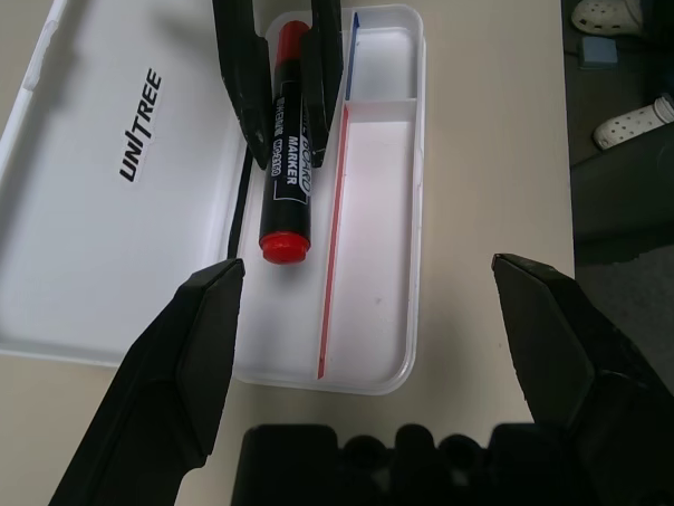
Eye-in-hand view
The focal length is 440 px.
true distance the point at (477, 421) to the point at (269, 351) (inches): 3.6
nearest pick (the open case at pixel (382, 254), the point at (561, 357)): point at (561, 357)
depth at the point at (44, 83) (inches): 5.7
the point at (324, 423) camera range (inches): 7.1
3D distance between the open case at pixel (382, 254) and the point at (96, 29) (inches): 5.7
